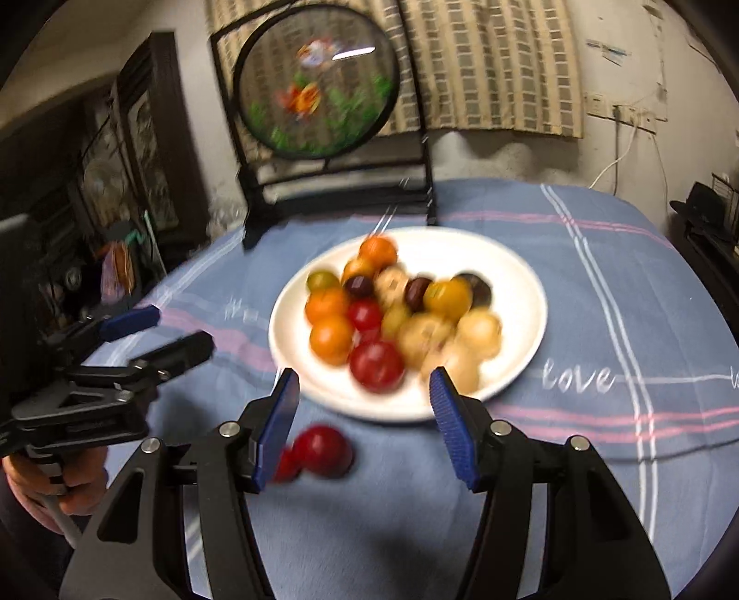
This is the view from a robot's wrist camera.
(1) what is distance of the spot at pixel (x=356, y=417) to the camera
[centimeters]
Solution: The depth is 20.0 cm.
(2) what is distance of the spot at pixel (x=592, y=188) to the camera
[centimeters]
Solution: The depth is 74.3 cm.
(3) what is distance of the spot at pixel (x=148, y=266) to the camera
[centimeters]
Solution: The depth is 159.2 cm.
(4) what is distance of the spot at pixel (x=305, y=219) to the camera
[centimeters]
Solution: The depth is 54.3 cm.
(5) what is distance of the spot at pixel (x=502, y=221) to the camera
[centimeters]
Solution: The depth is 38.0 cm.
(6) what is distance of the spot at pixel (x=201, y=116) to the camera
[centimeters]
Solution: The depth is 109.9 cm.
